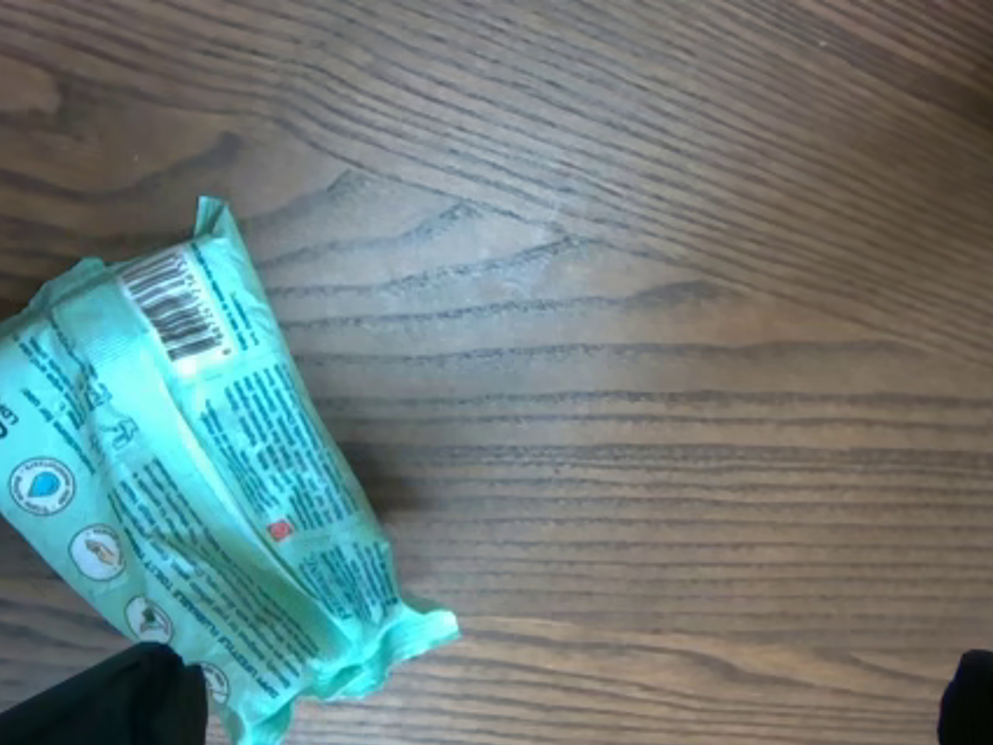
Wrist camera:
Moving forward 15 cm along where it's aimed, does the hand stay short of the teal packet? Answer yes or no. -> no
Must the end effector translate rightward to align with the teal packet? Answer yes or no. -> no
